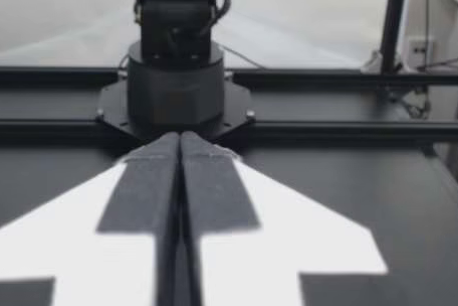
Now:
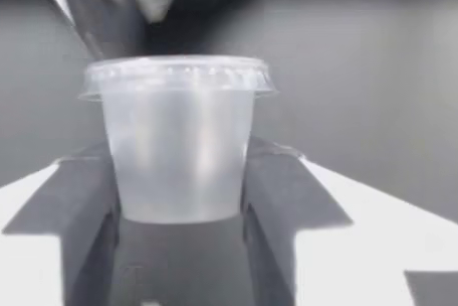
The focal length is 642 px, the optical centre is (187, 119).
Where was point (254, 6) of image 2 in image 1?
[243, 149]
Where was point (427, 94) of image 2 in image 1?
[358, 217]
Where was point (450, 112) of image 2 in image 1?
[372, 230]
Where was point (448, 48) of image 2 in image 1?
[377, 185]
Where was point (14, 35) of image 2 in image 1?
[71, 163]
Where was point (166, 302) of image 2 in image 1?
out of view
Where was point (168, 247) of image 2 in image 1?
out of view
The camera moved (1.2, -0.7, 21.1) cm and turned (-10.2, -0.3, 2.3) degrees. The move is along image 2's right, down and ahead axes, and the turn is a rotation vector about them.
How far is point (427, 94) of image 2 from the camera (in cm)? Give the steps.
Match in image 1: (358, 217)
Lens distortion: small
Corrected for the turn = (358, 217) rotated by (10.2, 0.3, -2.3) degrees = (361, 95)
Shift in x = 361 - 427 = -66 px
Pixels from centre = 361 - 187 = 174 px
Depth = (focal length * move right - pixels from centre * move ahead) / shift = (642 * 1.2 - 174 * 21.1) / (-66) = (770.4 - 3671.4) / (-66) = -2901 / (-66) = 44.0 cm
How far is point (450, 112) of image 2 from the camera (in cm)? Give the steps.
Match in image 1: (372, 230)
Lens distortion: small
Corrected for the turn = (372, 230) rotated by (10.2, 0.3, -2.3) degrees = (375, 107)
Shift in x = 375 - 450 = -75 px
Pixels from centre = 375 - 187 = 188 px
Depth = (focal length * move right - pixels from centre * move ahead) / shift = (642 * 1.2 - 188 * 21.1) / (-75) = (770.4 - 3966.8) / (-75) = -3196.4 / (-75) = 42.6 cm
